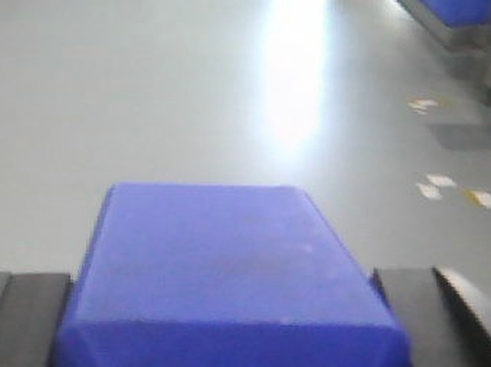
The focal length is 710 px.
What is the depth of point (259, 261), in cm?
9.9
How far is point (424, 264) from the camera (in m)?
1.704
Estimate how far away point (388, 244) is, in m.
1.765
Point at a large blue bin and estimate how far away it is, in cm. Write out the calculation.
Position in the image: (227, 341)
Edges: (56, 338), (407, 338)
Size in the image = 407 - 56 = 351 px
Real size ≈ 4.1 cm
Distance from the camera = focal length · real size / size in the image = 710 · 4.1 / 351 = 8.3 cm
